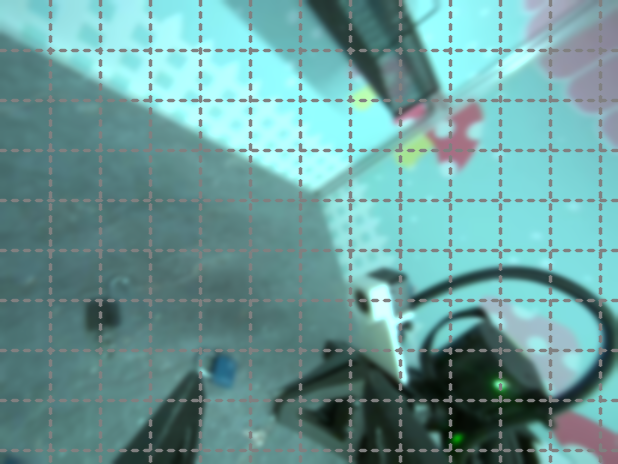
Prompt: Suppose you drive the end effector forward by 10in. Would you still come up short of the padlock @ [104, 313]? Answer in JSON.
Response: {"result": false}

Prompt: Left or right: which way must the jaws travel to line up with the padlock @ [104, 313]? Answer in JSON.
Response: {"result": "left"}

